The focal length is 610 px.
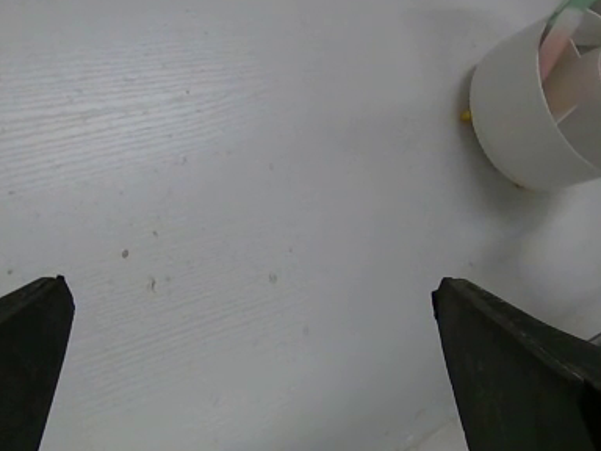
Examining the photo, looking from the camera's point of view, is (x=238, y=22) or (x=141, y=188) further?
(x=238, y=22)

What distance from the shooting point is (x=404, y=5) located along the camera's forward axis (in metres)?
0.563

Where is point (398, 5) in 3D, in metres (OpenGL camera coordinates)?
(0.089, 0.200, -0.559)

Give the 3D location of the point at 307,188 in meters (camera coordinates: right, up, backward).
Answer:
(0.005, 0.028, -0.474)

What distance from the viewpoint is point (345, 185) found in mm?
492

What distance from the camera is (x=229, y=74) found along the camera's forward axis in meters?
0.456

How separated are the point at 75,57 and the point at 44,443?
24.4cm

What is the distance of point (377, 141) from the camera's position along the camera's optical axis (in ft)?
1.699

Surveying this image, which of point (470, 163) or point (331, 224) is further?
point (470, 163)

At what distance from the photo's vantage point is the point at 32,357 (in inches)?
4.95

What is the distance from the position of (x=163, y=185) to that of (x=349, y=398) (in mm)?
209

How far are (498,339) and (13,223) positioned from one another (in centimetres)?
32.7

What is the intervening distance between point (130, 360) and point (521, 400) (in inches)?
12.66

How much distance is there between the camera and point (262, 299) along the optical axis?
0.437 m

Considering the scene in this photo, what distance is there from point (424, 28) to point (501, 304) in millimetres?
497

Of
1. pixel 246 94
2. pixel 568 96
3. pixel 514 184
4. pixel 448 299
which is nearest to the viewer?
pixel 448 299

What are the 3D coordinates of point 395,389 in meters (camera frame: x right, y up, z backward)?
(0.074, -0.128, -0.483)

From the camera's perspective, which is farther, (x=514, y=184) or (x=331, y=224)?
(x=514, y=184)

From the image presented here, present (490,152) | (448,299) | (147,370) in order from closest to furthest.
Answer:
1. (448,299)
2. (147,370)
3. (490,152)

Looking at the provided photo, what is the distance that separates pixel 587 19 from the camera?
54.9 cm

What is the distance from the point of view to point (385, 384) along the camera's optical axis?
1.569 feet

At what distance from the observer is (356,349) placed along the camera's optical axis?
0.470 m

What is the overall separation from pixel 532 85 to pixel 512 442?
1.442 feet
